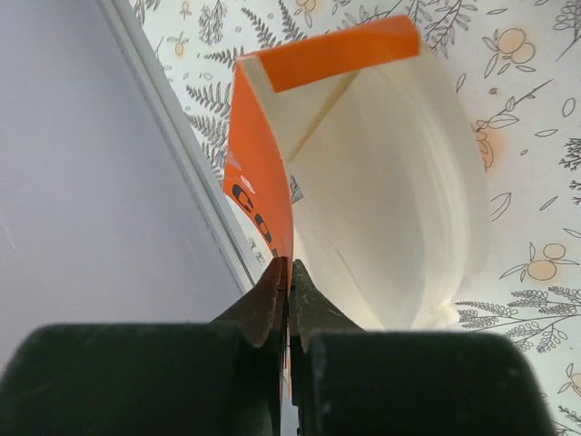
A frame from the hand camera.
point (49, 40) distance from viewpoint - 30.2 cm
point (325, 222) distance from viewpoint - 23.1 cm
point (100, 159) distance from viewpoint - 29.9 cm
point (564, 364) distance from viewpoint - 17.6 cm
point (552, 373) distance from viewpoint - 18.0 cm
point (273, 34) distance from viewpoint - 21.2 cm
